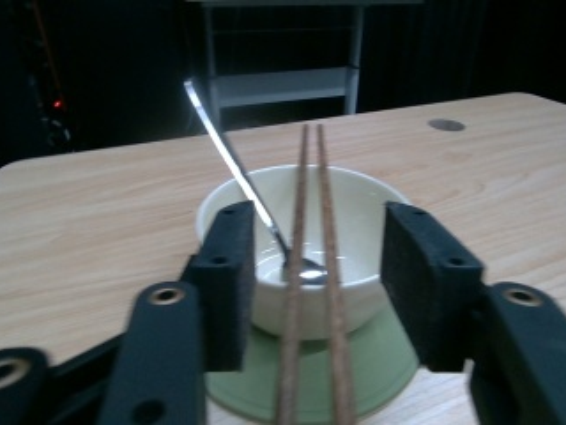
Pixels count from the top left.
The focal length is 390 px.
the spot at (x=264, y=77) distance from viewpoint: 5.7ft
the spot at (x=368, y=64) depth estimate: 6.9ft
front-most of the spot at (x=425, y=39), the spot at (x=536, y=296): the spot at (x=536, y=296)
